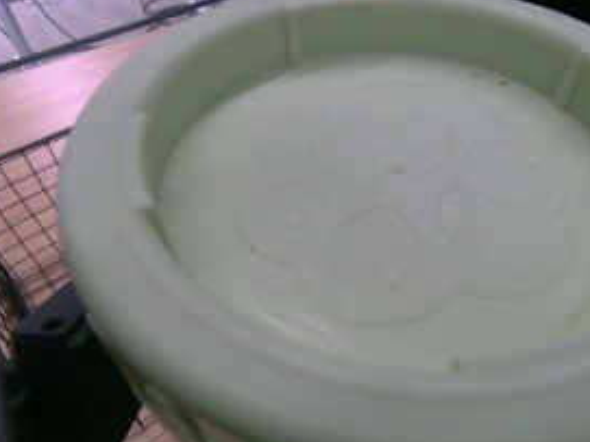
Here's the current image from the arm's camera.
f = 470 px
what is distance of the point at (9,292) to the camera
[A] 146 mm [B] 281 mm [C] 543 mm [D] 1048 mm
[B] 281 mm

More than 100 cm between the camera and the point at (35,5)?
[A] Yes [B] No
[A] Yes

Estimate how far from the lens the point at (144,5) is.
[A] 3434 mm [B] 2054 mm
[B] 2054 mm

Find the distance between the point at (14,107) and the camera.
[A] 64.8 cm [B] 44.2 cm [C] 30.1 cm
[B] 44.2 cm

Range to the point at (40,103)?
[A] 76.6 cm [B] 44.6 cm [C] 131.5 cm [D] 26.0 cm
[B] 44.6 cm

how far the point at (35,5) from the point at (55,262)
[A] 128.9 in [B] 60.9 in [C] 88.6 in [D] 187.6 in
[C] 88.6 in

